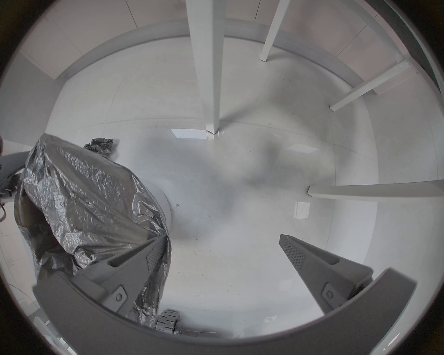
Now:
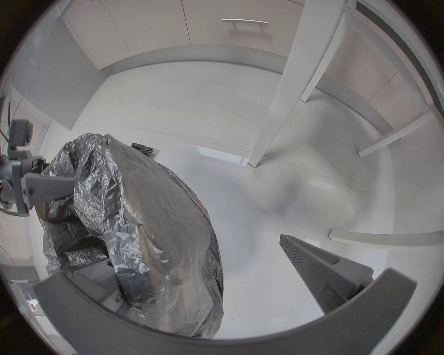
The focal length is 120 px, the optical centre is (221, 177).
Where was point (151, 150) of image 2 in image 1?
[111, 141]
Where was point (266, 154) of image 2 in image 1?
[225, 119]
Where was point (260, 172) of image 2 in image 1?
[222, 137]
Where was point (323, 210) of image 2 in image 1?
[297, 167]
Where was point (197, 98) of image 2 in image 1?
[149, 78]
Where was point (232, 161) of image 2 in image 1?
[190, 132]
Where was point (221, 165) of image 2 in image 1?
[180, 138]
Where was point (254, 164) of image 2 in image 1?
[213, 131]
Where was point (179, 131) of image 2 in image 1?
[135, 115]
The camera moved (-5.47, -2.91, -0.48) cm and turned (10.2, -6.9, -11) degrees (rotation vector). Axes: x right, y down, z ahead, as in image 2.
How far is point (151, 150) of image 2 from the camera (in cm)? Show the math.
In image 1: (111, 141)
Lens distortion: too large to triangulate
Estimated depth ≈ 32.0 cm
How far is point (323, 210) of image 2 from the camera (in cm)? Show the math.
In image 1: (297, 167)
Lens distortion: too large to triangulate
Estimated depth ≈ 28.5 cm
